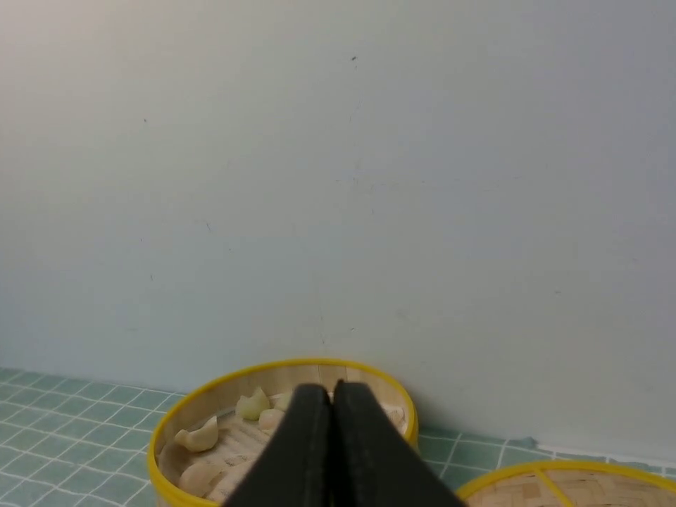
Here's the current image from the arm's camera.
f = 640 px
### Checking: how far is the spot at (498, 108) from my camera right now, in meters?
Roughly 0.566 meters.

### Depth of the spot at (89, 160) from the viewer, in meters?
The spot at (89, 160) sits about 0.786 meters away.

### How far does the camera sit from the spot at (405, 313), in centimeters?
It's 67.2 centimeters away.

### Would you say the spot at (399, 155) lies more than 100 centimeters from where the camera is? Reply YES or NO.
NO

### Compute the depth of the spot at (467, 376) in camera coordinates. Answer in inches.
26.2 inches or so.

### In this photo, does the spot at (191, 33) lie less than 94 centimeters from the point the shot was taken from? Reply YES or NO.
YES

